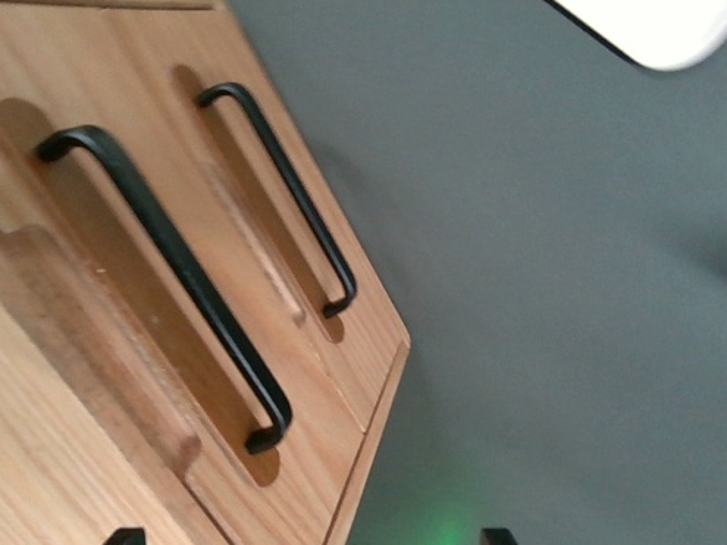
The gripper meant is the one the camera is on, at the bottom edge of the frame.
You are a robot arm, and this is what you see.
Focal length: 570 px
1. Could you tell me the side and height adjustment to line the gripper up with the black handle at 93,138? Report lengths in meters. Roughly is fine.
left: 0.09, then up: 0.13
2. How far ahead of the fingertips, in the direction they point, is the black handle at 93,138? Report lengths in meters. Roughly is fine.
0.08
